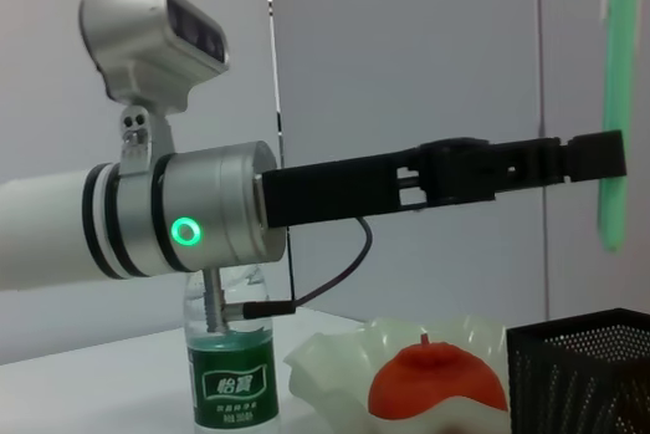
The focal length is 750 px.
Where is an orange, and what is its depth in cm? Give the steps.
Pixel: (436, 382)
Edge pixels: (373, 380), (492, 370)
Apparent span = sqrt((492 - 373)^2 + (380 - 370)^2) = 119 px
Actual span ≈ 7.6 cm
Depth = focal length * actual span / apparent span = 750 * 7.6 / 119 = 47.9 cm
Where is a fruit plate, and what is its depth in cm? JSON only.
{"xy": [337, 361], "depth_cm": 59.4}
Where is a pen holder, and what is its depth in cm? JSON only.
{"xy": [592, 430], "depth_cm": 33.1}
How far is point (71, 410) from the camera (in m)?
0.663
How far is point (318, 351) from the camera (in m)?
0.585
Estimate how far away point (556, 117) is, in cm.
62.4
